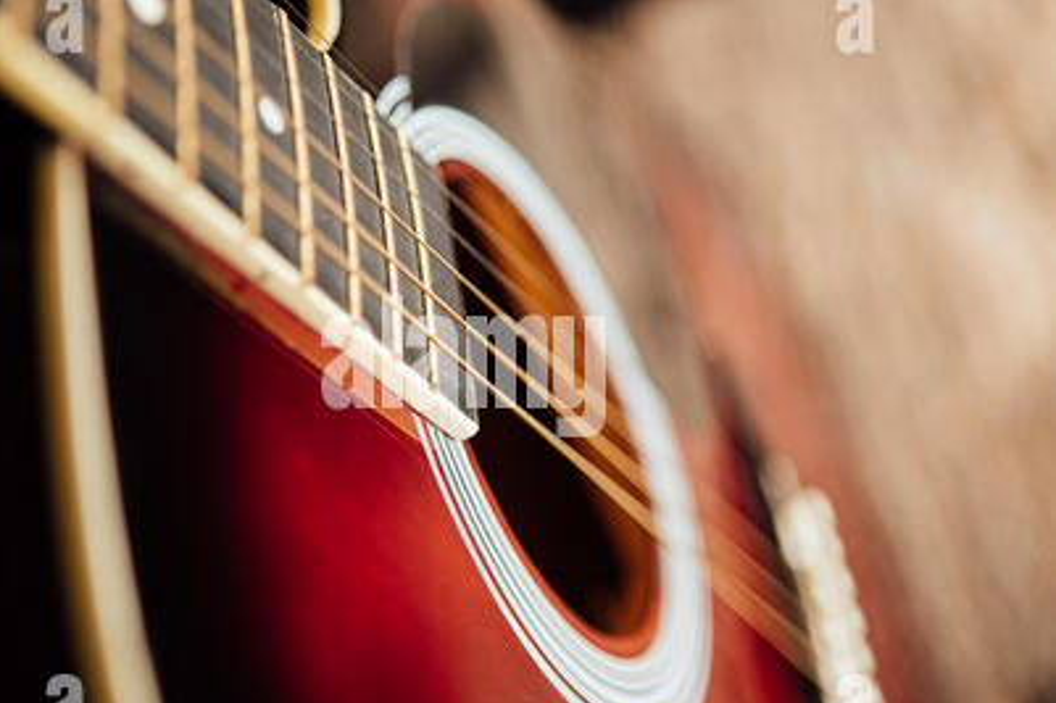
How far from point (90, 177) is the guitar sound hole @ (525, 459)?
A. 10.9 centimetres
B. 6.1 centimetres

A. 10.9 centimetres

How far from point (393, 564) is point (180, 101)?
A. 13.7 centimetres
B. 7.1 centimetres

B. 7.1 centimetres

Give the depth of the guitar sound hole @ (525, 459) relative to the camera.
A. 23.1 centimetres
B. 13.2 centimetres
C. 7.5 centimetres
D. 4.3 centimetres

A. 23.1 centimetres

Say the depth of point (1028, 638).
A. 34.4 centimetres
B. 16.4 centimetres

A. 34.4 centimetres

